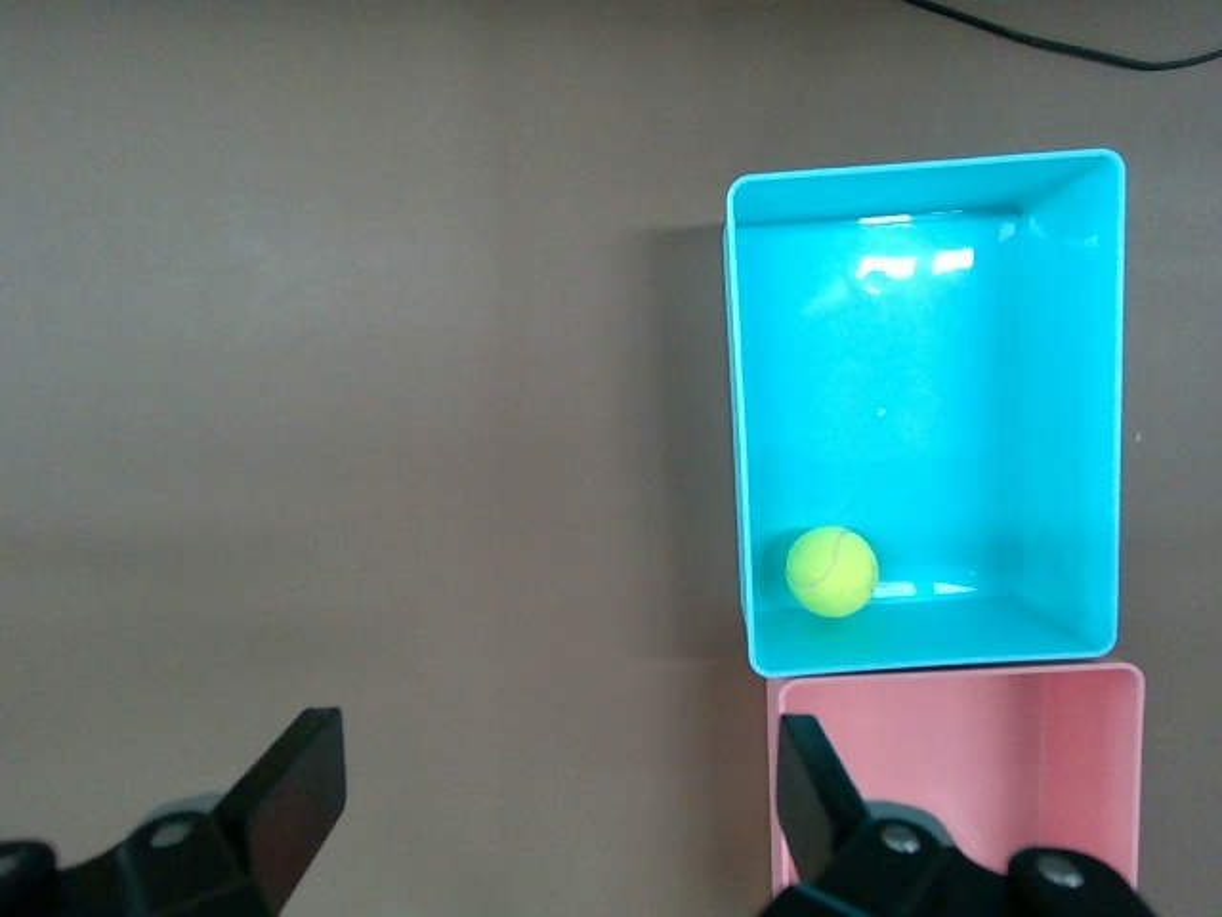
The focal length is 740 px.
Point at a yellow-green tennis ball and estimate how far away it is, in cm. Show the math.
Position in the image: (833, 572)
Endpoints: (798, 538), (864, 604)
Span in the image = √((864 - 798)² + (604 - 538)²) = 93 px
Real span ≈ 6.6 cm
Distance from the camera = focal length · real span / span in the image = 740 · 6.6 / 93 = 52.5 cm
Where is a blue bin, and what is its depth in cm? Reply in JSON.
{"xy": [917, 383], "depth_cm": 56.0}
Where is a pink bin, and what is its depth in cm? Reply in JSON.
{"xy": [955, 765], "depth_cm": 59.5}
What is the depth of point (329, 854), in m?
0.616
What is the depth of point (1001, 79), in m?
0.532
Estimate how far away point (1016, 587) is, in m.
0.574
